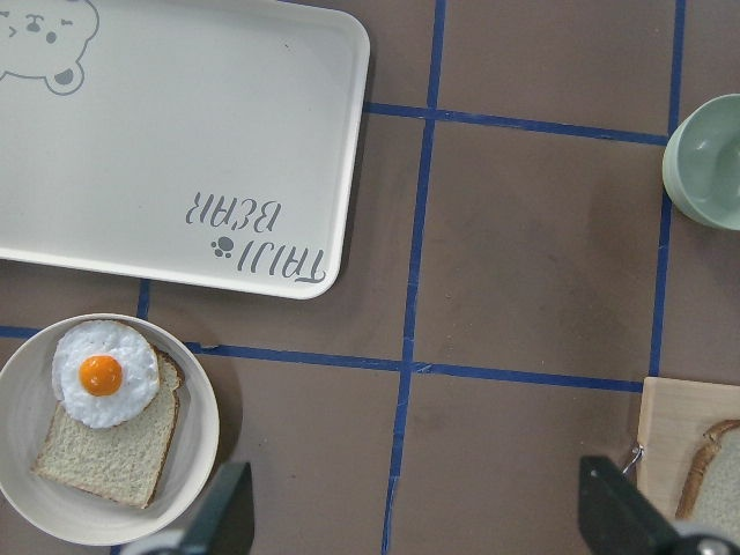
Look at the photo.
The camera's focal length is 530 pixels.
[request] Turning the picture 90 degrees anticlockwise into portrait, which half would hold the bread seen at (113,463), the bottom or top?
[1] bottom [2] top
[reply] 1
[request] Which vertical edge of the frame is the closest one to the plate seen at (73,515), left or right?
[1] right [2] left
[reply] 2
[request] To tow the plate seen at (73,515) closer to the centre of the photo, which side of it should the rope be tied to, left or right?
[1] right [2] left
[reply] 1
